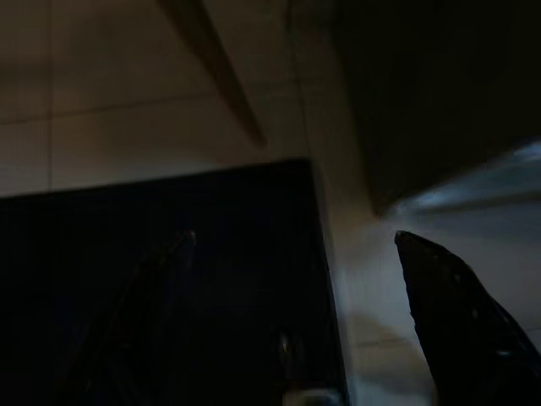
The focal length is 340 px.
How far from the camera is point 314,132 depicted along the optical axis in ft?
2.218

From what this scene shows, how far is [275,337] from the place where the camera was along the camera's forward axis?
0.607 m

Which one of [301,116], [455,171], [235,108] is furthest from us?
[301,116]

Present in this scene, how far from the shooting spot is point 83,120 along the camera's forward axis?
2.420 ft

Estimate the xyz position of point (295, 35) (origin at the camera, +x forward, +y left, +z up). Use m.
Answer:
(0.730, -0.053, 0.361)

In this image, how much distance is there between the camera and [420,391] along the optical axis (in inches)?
23.13

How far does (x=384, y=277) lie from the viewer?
0.617m

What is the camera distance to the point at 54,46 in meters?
0.773

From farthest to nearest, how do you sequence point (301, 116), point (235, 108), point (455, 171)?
1. point (301, 116)
2. point (235, 108)
3. point (455, 171)

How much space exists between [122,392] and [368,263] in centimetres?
59.8

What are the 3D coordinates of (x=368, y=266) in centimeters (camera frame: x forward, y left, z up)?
(62.1, -17.8, -11.5)

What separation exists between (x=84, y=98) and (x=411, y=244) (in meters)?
0.830

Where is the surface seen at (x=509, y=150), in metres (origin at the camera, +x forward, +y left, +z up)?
(0.243, -0.172, 0.038)

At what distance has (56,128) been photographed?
0.733 meters

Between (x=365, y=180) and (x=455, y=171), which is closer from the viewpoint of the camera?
(x=455, y=171)

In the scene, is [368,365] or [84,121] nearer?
[368,365]

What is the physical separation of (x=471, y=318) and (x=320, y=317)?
1.868 ft

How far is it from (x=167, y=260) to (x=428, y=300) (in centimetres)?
7.0

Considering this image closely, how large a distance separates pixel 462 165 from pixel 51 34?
901 mm

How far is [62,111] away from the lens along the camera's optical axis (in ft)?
2.437

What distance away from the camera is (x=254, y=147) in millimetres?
674

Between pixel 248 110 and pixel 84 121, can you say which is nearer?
pixel 248 110

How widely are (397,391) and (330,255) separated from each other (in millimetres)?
261
